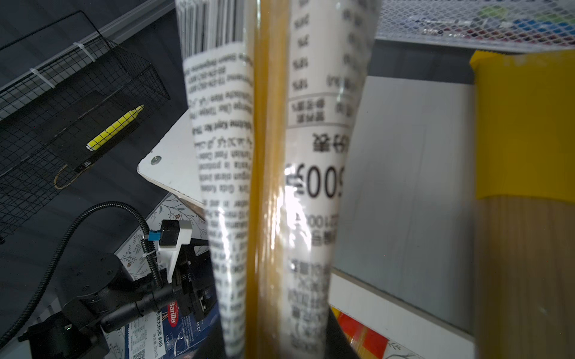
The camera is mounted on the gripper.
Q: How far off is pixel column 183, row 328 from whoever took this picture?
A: Its depth is about 37.8 centimetres.
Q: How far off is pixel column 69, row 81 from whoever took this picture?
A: Its depth is about 41.5 centimetres.
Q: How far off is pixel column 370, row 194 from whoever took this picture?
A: Its depth is about 15.3 centimetres.
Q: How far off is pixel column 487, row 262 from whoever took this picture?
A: Its depth is about 10.7 centimetres.
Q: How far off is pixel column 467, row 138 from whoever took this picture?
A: Its depth is about 16.2 centimetres.
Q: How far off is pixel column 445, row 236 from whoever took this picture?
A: Its depth is about 12.9 centimetres.
